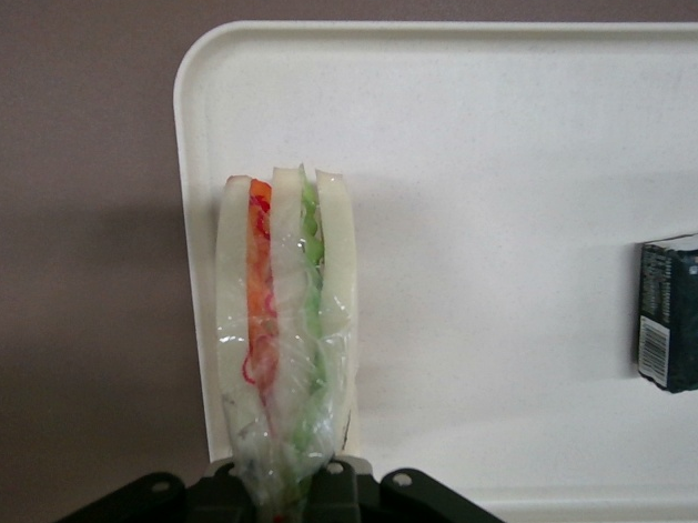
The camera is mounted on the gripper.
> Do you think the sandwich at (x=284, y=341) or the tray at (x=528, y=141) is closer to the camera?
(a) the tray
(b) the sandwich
(b)
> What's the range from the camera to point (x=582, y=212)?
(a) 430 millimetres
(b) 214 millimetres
(b)
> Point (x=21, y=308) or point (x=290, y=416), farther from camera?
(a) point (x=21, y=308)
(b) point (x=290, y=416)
(a)
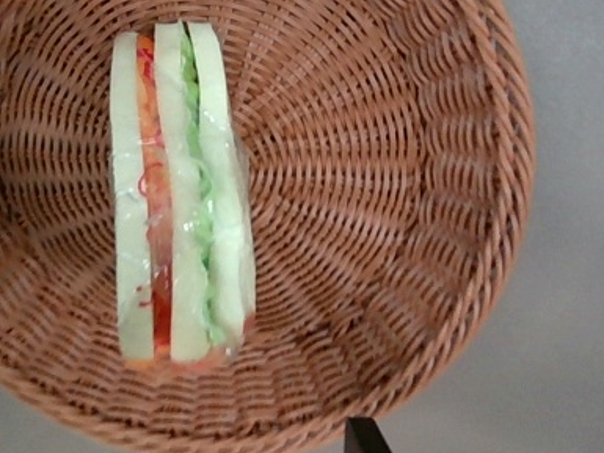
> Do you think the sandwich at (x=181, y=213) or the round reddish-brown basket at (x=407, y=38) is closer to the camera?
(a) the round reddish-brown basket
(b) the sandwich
(b)
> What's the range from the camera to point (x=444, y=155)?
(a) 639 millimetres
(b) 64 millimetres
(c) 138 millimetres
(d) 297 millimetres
(d)
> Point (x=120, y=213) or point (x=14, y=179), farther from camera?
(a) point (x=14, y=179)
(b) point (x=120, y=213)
(a)
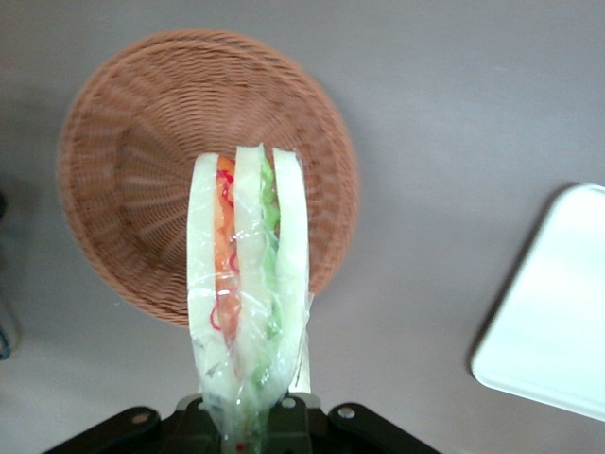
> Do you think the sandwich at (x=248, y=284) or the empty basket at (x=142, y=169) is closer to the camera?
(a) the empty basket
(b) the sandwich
(b)
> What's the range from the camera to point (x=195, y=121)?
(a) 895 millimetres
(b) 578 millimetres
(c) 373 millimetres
(c)
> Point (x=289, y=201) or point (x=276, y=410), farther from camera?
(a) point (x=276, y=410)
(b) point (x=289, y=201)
(b)
